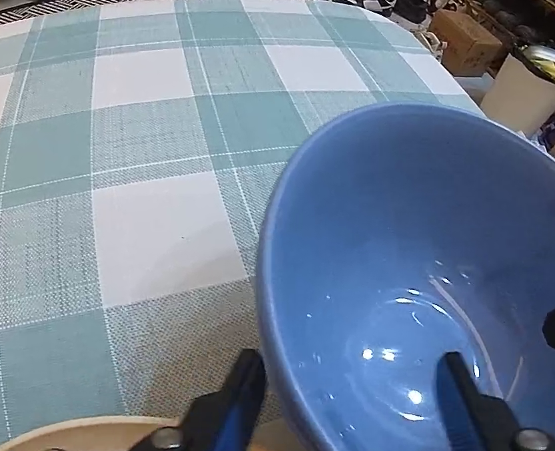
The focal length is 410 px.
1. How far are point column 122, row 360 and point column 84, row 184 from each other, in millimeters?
My estimate is 139 millimeters.
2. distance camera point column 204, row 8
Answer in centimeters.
That's 44.3 centimeters.
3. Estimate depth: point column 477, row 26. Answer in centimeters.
Maybe 163.8 centimeters.
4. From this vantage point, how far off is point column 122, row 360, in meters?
Depth: 0.218 meters.
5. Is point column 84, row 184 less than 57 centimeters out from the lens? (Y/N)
Y
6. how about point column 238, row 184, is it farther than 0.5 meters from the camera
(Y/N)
N
